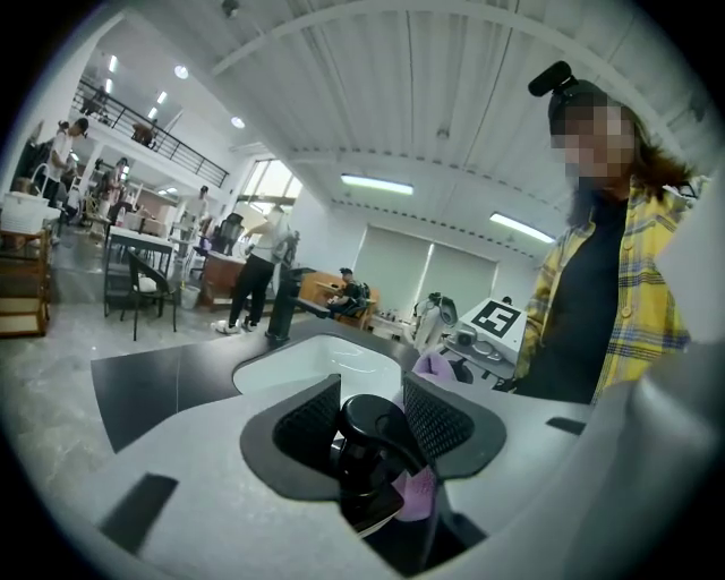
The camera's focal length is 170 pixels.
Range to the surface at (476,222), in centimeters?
The camera is 308.0 centimeters from the surface at (476,222).
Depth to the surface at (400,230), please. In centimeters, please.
Roughly 410.2 centimeters.
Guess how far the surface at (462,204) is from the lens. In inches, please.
It's about 106.3 inches away.
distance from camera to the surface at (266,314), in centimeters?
Around 254.8 centimeters.
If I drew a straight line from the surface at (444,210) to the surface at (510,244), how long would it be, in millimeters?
It comes to 1816 millimeters.
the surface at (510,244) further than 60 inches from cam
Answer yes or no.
yes
